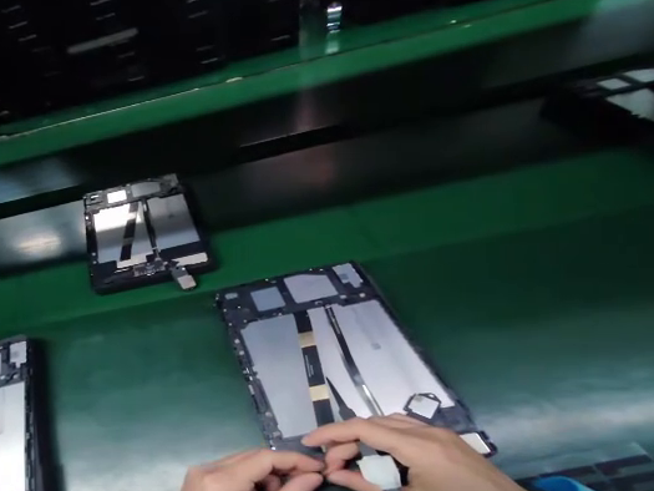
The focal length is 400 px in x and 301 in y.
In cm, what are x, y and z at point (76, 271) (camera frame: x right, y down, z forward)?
(-33.6, 3.9, 47.9)

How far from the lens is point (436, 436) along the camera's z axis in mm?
254

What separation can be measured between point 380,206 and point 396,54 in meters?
0.523

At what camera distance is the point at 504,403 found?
14.31 inches

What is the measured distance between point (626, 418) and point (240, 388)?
11.43 inches

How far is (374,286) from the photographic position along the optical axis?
42.3 centimetres

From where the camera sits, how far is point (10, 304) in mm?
412

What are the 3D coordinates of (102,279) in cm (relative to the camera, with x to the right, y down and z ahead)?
(-25.6, 4.7, 41.3)

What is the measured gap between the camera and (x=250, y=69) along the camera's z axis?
2.951 feet

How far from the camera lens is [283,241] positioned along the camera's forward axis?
1.638 feet

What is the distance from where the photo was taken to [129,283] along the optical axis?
426 millimetres

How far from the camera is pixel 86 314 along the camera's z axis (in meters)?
0.402

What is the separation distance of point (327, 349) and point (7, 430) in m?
0.314

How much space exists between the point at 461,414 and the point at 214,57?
3.070 feet

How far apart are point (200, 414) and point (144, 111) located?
31.50 inches

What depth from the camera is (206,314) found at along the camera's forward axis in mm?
409

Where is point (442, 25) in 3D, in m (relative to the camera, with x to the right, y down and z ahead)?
(0.192, -0.546, 0.986)

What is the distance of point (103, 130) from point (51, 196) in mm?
256
